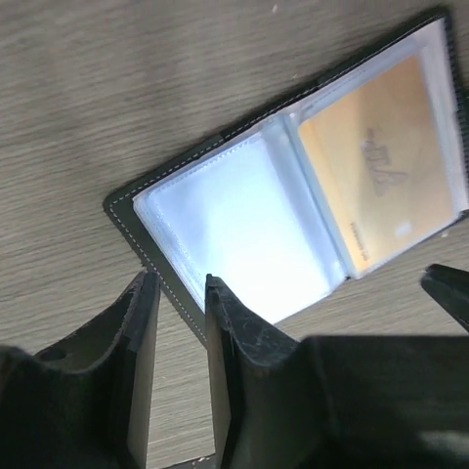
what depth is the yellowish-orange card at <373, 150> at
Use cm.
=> About 16cm.
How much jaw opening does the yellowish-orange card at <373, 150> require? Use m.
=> The yellowish-orange card at <373, 150>: about 0.05m.
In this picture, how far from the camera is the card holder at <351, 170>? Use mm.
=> Maybe 166mm.
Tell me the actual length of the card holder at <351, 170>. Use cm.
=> It comes to about 15cm.
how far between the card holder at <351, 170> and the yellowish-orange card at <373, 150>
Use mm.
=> Around 12mm.
